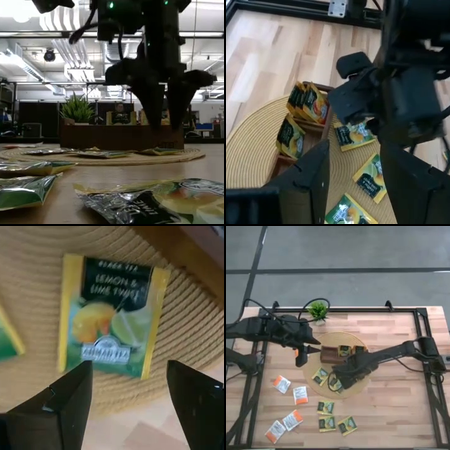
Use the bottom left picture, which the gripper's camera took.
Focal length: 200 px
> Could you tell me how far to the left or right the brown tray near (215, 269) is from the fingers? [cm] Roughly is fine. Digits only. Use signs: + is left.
-4
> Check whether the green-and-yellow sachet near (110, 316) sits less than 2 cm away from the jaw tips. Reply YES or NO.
NO
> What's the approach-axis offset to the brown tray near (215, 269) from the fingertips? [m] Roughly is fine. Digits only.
0.01
